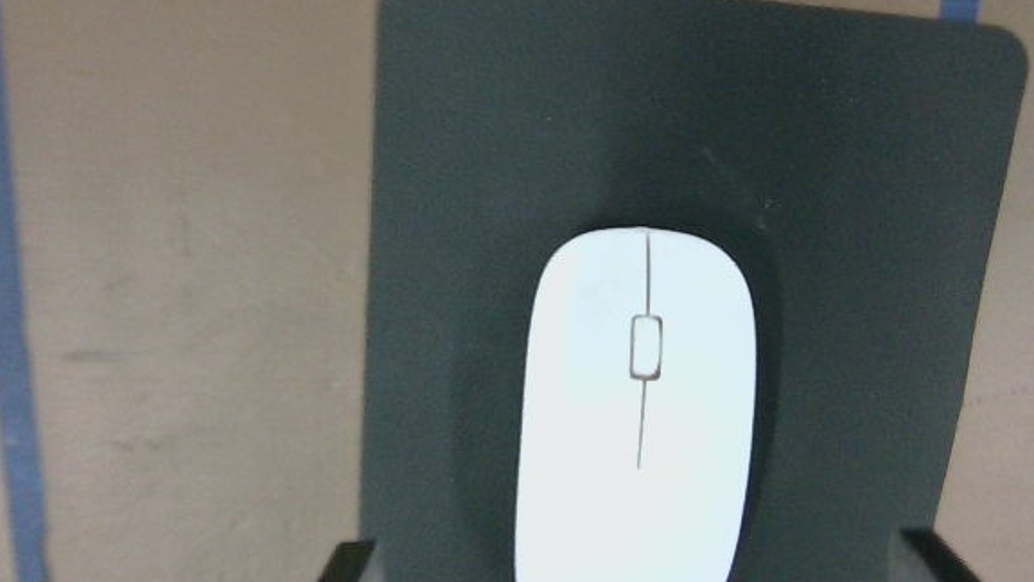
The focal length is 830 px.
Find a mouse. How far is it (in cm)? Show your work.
Pixel: (639, 396)
Edges: (521, 423), (752, 440)
Size in the image = sqrt((752 - 521)^2 + (440 - 423)^2) = 232 px
Physical size ≈ 5.8 cm
Depth = focal length * physical size / size in the image = 830 * 5.8 / 232 = 20.8 cm
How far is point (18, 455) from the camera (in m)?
0.221
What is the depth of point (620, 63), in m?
0.209
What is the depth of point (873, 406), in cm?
23.4
